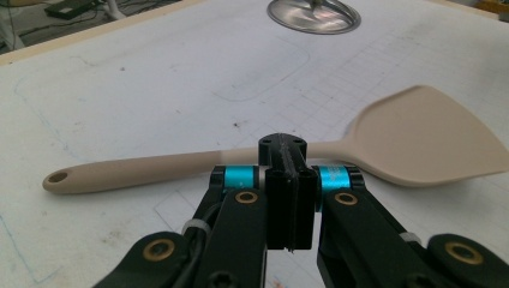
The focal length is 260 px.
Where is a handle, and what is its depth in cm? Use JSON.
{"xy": [108, 175], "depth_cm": 18.0}
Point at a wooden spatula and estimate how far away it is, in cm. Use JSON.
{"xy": [397, 153], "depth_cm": 21.3}
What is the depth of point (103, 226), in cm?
16.7
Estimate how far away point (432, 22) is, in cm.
42.0
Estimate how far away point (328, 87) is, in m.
0.282
